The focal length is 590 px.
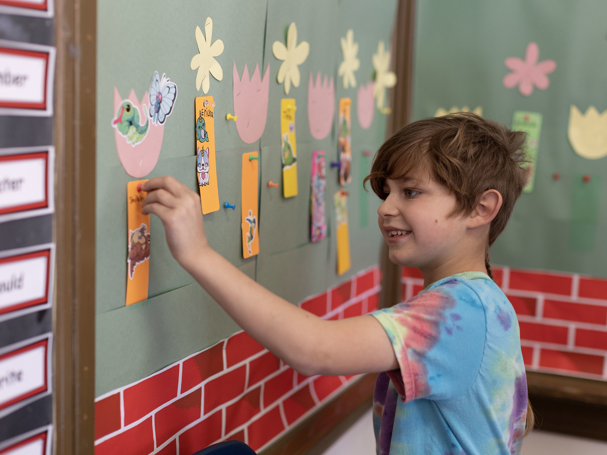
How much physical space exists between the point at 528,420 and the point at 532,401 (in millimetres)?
709

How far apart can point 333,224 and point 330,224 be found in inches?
0.6

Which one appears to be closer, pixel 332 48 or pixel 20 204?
pixel 20 204

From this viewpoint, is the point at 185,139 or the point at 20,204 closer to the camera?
the point at 20,204

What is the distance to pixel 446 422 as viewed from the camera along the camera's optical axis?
0.86m

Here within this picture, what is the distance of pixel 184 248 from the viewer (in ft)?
2.44

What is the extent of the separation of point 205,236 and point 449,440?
48 cm

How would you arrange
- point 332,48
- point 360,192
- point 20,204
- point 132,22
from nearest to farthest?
point 20,204
point 132,22
point 332,48
point 360,192

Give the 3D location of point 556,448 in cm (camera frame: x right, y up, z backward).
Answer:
(76, -67, -176)

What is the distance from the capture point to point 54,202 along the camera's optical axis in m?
0.69

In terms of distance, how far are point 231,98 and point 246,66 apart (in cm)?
8

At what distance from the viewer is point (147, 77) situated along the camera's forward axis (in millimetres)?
811

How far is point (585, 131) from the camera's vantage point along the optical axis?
5.48 feet

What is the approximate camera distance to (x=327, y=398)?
59.8 inches

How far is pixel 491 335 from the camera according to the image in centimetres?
82

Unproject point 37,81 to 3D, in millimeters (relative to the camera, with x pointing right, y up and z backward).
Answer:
(-292, 160, -653)

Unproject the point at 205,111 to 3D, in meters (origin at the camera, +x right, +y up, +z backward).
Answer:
(-0.15, 0.18, -0.93)

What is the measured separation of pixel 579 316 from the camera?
174 cm

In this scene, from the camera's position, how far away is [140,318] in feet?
2.80

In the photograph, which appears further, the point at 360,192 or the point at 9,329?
the point at 360,192

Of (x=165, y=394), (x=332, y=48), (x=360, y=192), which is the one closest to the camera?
(x=165, y=394)

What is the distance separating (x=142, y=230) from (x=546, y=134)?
131 cm

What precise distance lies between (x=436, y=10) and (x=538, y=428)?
131cm
